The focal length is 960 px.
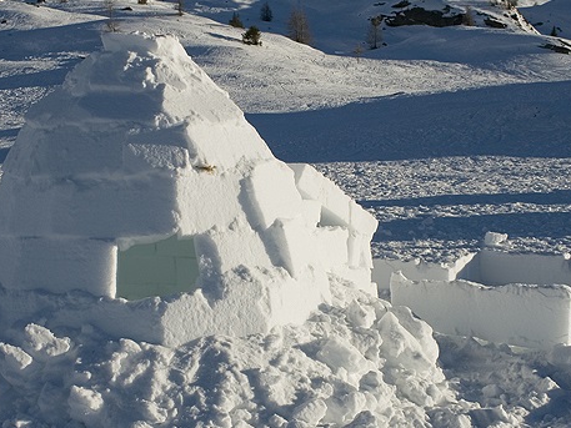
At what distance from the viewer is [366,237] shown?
8439 mm

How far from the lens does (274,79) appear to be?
25.4 m

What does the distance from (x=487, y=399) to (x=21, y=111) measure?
17.5m

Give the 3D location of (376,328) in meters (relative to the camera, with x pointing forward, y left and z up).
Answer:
(6.41, -0.61, -0.77)

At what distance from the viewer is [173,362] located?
542 centimetres

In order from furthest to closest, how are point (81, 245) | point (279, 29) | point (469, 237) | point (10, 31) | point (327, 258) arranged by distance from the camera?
point (279, 29), point (10, 31), point (469, 237), point (327, 258), point (81, 245)

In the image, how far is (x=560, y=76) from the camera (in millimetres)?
27813

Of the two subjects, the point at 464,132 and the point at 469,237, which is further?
the point at 464,132

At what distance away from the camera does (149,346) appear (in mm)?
5467

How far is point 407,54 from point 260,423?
26925 mm

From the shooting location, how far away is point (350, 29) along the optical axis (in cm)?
3800

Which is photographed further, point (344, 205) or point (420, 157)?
point (420, 157)

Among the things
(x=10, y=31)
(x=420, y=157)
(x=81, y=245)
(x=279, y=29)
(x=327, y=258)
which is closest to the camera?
(x=81, y=245)

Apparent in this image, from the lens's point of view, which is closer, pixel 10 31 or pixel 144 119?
pixel 144 119

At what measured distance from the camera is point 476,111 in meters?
19.4

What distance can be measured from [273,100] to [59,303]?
57.2 feet

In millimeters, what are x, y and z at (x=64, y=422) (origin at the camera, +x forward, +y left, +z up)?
(5162, 1200, -1133)

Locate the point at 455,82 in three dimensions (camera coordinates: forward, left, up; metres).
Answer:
(25.79, -4.55, 3.52)

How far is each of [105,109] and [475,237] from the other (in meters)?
6.61

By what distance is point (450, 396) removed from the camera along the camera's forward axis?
624 centimetres

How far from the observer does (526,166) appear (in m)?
16.2

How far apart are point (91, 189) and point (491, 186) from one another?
32.4 feet

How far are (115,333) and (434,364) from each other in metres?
2.15
